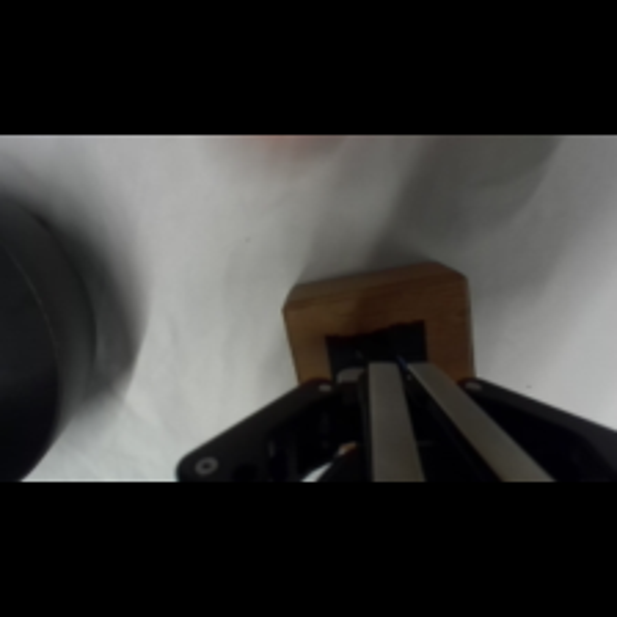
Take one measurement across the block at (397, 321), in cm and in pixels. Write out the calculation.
Actual span ≈ 7.9 cm
Endpoints: (285, 323), (469, 320)
Apparent span = √((469 − 285)² + (323 − 320)²) = 184 px
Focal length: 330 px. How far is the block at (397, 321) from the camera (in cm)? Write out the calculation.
Distance from the camera = focal length × actual span / apparent span = 330 × 7.9 / 184 = 14.2 cm
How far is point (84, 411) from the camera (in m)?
0.214
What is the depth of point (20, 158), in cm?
17.4
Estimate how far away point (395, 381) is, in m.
0.107
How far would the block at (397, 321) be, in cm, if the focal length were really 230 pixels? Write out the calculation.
Distance from the camera = focal length × actual span / apparent span = 230 × 7.9 / 184 = 9.9 cm
